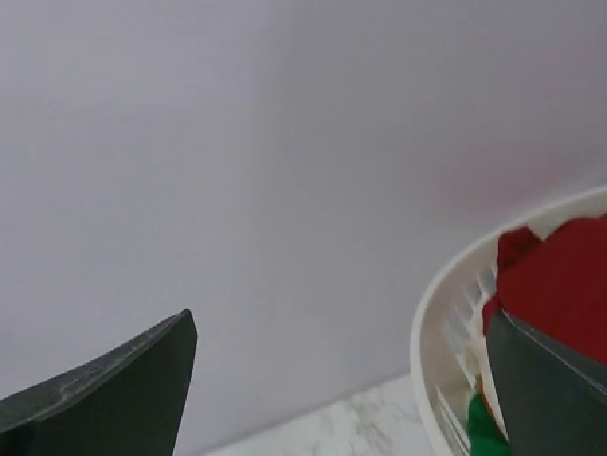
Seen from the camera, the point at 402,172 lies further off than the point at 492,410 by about 7.6 centimeters.
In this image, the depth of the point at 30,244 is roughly 55.7 centimeters.
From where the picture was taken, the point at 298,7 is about 45.9 centimeters away.
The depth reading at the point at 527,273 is 50.1 centimeters.
